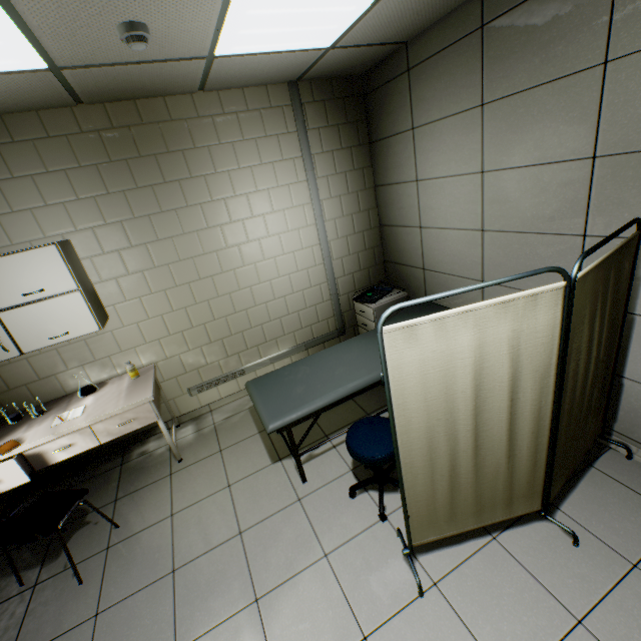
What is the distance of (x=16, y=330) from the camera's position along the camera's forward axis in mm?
2637

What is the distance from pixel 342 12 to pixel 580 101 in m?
1.62

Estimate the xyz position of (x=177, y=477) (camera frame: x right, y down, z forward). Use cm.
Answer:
(-139, 153, 312)

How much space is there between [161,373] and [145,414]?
724 mm

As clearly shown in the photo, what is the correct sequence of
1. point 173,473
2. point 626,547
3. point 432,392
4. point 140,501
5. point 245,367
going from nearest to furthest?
point 432,392
point 626,547
point 140,501
point 173,473
point 245,367

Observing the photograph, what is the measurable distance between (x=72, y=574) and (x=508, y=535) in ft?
10.4

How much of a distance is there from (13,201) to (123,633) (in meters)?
3.36

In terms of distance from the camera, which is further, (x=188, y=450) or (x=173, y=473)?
(x=188, y=450)

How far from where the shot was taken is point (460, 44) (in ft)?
8.21

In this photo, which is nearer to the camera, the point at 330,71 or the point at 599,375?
the point at 599,375

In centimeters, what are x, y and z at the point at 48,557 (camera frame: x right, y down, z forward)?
(-222, 193, 262)

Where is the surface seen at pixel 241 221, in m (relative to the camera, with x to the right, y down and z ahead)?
(-0.87, -1.09, 3.54)

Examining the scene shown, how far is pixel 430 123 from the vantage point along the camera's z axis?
9.86 feet

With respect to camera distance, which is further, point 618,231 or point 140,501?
point 140,501

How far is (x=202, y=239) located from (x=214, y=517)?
2.63 m

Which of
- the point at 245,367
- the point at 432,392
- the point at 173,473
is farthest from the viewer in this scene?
the point at 245,367

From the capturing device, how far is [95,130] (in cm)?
281

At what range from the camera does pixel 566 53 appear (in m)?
1.95

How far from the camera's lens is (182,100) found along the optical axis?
301 cm

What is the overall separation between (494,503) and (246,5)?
3.26 m

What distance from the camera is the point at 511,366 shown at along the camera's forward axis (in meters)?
1.56

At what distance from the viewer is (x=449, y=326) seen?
144cm

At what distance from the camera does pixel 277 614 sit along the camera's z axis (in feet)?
6.41
